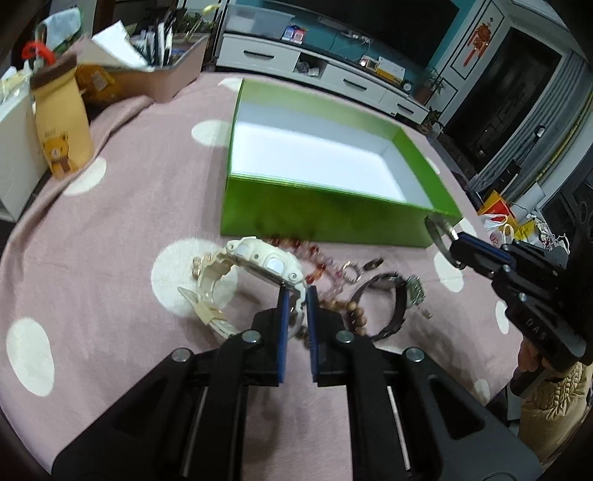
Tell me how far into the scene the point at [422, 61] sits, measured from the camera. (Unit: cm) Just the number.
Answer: 150.1
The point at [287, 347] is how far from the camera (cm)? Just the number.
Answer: 15.9
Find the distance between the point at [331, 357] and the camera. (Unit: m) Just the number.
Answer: 0.070
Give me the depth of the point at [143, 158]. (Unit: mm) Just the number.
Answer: 210
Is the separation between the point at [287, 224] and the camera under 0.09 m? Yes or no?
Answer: No
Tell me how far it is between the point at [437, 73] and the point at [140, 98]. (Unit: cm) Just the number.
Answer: 265.2
